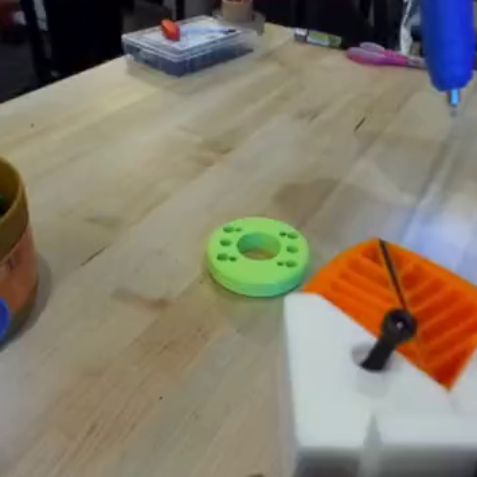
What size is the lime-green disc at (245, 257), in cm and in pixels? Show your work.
Actual span ≈ 8.4 cm
Edges: (207, 257), (308, 257)
Apparent span = 308 - 207 = 101 px
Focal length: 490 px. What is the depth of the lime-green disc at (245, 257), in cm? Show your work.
Distance = focal length · actual span / apparent span = 490 · 8.4 / 101 = 40.8 cm
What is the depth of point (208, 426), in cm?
30.9
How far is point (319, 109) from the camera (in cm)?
69.9
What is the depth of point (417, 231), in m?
0.485
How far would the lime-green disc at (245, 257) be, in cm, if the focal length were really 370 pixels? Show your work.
Distance = focal length · actual span / apparent span = 370 · 8.4 / 101 = 30.8 cm
